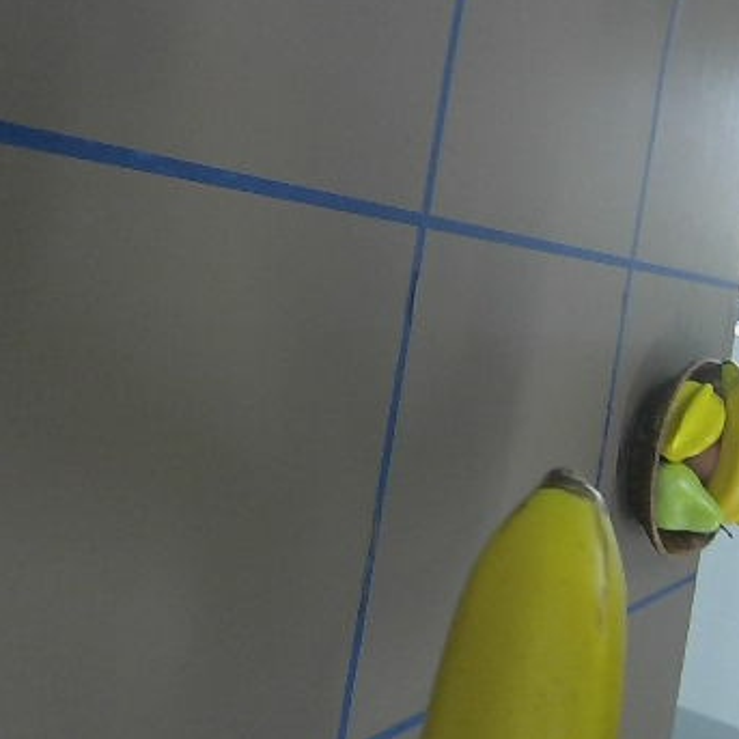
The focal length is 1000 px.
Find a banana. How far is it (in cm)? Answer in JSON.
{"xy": [528, 677], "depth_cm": 19.9}
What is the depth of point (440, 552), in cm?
80.0
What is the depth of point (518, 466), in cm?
88.8
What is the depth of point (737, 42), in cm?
120.6
